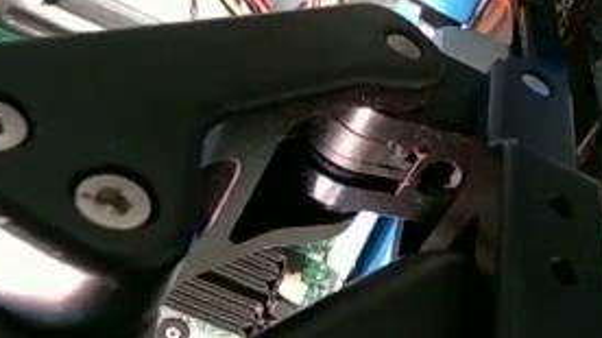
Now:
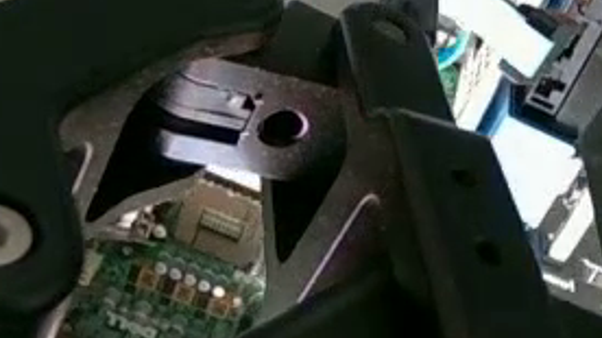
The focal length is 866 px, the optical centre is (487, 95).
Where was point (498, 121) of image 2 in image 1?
hidden
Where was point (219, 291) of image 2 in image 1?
out of view
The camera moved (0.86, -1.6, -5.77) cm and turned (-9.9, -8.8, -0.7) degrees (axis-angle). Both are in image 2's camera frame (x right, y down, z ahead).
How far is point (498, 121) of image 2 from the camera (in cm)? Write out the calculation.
Match in image 1: hidden, so can't triangulate
Depth by eye ≈ 22.7 cm
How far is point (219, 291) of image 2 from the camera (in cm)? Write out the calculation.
Match in image 1: out of view, so can't triangulate
Depth by eye ≈ 42.4 cm
